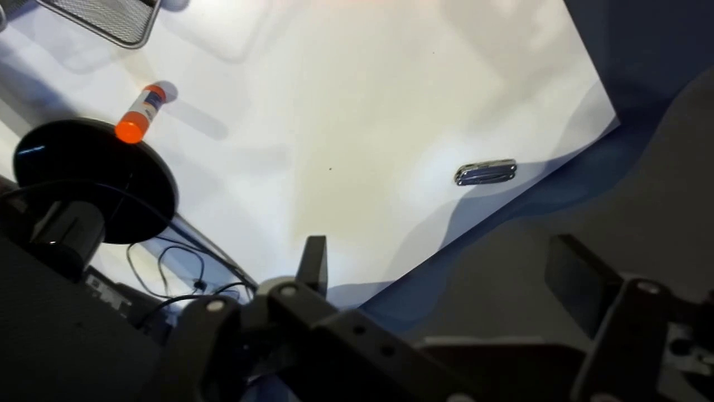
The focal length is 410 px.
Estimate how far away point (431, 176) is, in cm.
65.4
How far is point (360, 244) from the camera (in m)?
0.72
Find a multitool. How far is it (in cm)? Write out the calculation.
Pixel: (486, 172)
Opposite edges: (454, 176), (516, 169)
Size in pixels = sqrt((516 - 454)**2 + (176 - 169)**2) = 62 px
True size ~ 10.0 cm
Depth = focal length * true size / size in pixels = 410 * 10.0 / 62 = 66.1 cm
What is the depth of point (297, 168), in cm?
61.2
